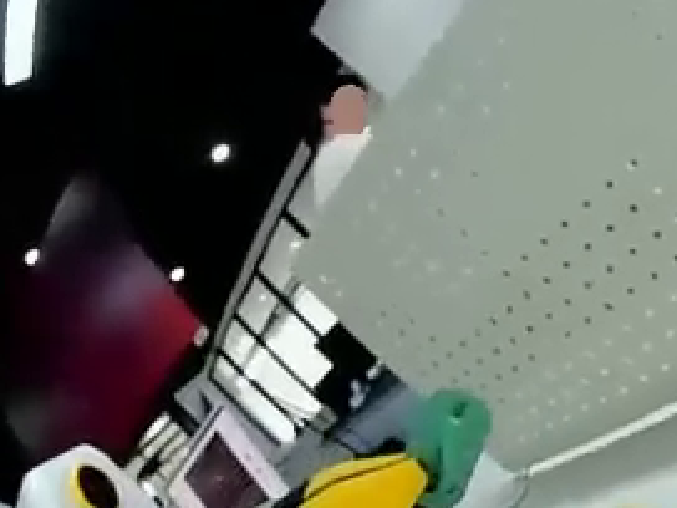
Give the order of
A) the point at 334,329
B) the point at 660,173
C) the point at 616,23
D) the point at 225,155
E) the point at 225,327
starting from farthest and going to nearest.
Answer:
the point at 225,327, the point at 225,155, the point at 334,329, the point at 660,173, the point at 616,23

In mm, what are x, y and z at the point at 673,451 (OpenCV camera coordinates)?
(271, 168, 350)

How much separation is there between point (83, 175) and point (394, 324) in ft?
1.868

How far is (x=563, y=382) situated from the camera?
0.455m

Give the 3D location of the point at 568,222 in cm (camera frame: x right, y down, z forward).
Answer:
(17.5, -2.5, 37.6)

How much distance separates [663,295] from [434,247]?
0.206 m

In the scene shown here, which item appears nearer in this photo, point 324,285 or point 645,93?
point 645,93

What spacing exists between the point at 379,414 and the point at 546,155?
236.2 centimetres

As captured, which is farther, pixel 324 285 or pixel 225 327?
pixel 225 327

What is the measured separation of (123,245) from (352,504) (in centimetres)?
69.8

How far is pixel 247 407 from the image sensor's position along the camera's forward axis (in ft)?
20.567

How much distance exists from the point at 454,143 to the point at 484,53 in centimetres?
8.0

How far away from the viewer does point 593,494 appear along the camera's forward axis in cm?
40.8

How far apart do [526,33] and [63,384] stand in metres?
0.931

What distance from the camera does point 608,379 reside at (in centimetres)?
42.0

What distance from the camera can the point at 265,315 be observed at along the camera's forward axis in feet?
19.365

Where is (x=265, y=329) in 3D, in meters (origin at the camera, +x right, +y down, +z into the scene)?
(-0.857, 0.853, 5.966)

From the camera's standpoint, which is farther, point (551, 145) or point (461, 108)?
point (461, 108)

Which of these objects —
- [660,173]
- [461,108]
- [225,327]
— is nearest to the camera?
[660,173]

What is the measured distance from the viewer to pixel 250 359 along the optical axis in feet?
20.423

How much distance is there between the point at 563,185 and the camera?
365 millimetres

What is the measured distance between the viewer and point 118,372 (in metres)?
0.804

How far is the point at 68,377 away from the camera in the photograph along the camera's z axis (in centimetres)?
85.9
